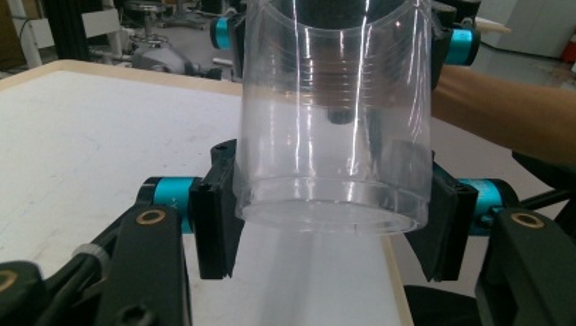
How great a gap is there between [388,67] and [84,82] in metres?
0.55

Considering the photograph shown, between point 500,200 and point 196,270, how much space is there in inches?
8.03

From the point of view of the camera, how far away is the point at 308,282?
0.23 m

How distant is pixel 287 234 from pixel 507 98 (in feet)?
0.78

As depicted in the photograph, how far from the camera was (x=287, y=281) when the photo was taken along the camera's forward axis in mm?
230

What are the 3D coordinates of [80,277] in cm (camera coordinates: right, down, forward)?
(-4.1, 2.3, 6.1)

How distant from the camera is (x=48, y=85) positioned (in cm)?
45.7

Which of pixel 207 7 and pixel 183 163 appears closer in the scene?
pixel 183 163

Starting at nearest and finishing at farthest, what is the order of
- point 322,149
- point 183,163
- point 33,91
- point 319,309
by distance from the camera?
point 322,149, point 319,309, point 183,163, point 33,91

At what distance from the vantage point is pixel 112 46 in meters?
2.37

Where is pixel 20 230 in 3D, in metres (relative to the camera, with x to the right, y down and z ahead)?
(-0.204, 0.052, 0.235)

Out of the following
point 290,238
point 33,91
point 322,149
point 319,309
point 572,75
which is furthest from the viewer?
point 572,75

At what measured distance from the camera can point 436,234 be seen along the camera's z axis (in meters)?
0.08

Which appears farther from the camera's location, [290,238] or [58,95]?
[58,95]

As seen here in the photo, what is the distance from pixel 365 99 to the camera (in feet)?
0.24

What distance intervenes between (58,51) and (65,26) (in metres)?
0.10

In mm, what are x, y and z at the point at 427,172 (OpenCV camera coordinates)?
(36, 2, 78)

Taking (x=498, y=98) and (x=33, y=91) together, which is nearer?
(x=498, y=98)

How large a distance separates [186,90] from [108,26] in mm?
2204

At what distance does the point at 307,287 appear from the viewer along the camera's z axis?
0.749 feet

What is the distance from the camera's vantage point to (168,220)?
0.07m

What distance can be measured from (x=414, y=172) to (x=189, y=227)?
0.198ft

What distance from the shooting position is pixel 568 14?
3.76 meters
